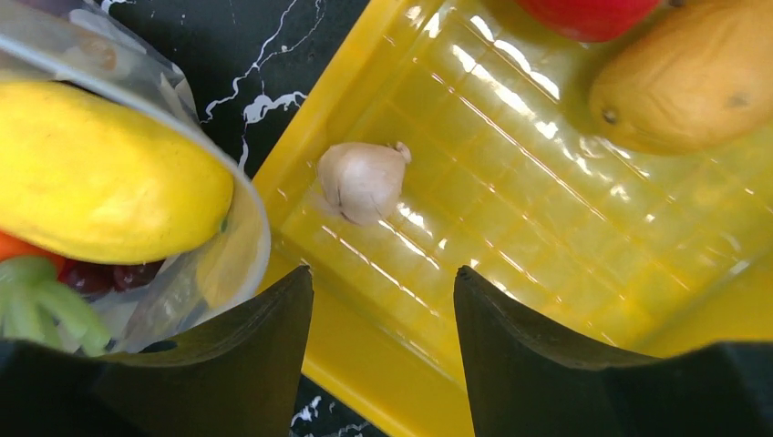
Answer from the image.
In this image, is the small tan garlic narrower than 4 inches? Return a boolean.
true
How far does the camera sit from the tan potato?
5.6 inches from the camera.
